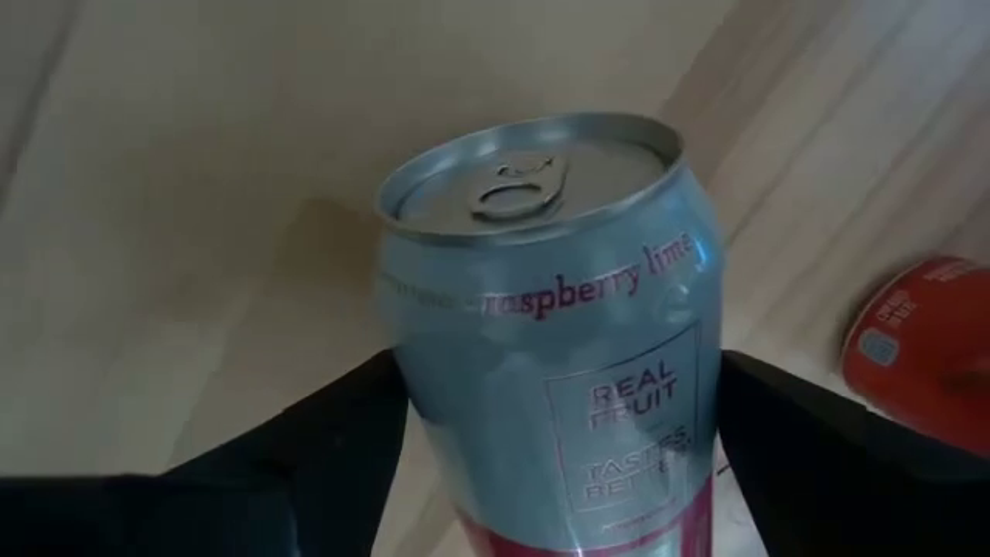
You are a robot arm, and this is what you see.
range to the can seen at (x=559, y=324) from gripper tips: 0.04 meters
